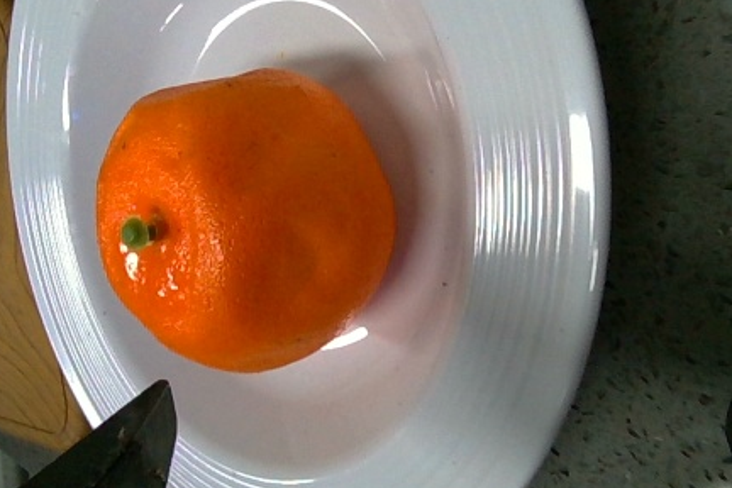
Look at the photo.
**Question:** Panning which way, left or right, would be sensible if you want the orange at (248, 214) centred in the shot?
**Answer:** left

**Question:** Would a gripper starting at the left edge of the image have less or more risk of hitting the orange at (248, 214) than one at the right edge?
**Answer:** more

